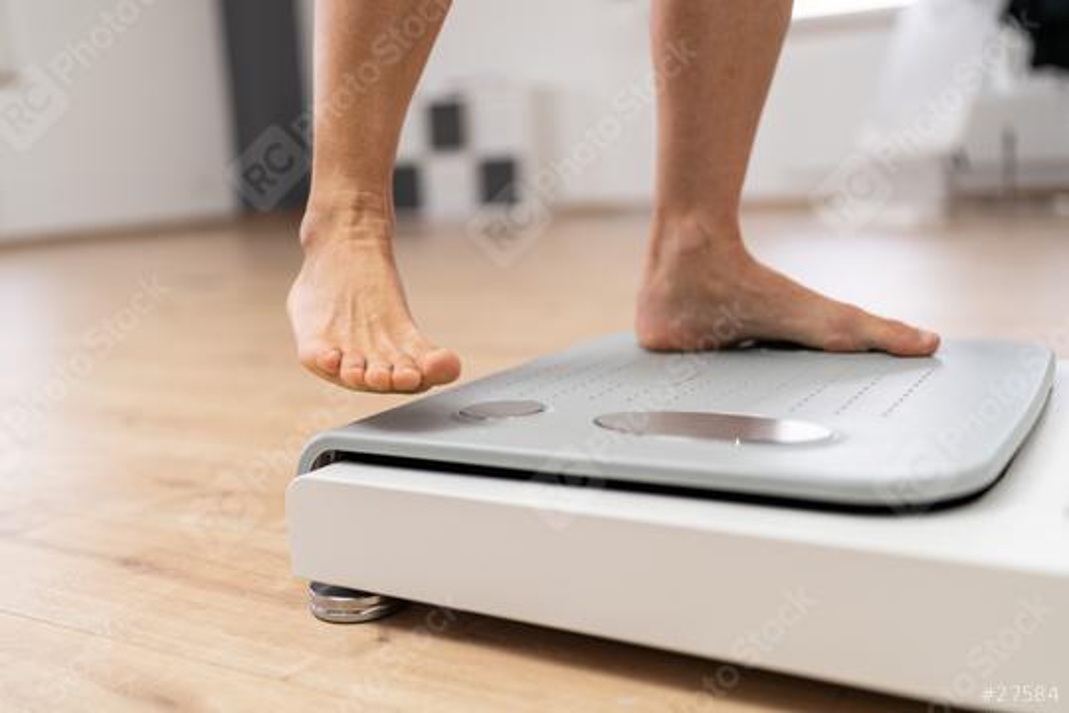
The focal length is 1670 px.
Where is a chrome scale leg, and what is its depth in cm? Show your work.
Pixel: (349, 605)
Edge pixels: (309, 601), (400, 607)
Size in the image = sqrt((400 - 309)**2 + (607 - 601)**2) = 91 px
True size ~ 5.8 cm
Depth = focal length * true size / size in the image = 1670 * 5.8 / 91 = 106.4 cm
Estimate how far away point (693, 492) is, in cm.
97.2
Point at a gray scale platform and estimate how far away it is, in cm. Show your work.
Pixel: (735, 418)
Edge pixels: (307, 448), (1038, 412)
Size in the image = sqrt((1038 - 307)**2 + (448 - 412)**2) = 732 px
True size ~ 46.3 cm
Depth = focal length * true size / size in the image = 1670 * 46.3 / 732 = 105.6 cm
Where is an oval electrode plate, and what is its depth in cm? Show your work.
Pixel: (717, 426)
Edge pixels: (594, 420), (834, 434)
Size in the image = sqrt((834 - 594)**2 + (434 - 420)**2) = 240 px
True size ~ 14.8 cm
Depth = focal length * true size / size in the image = 1670 * 14.8 / 240 = 103.0 cm
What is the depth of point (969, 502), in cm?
94.6
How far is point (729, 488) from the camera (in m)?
0.950
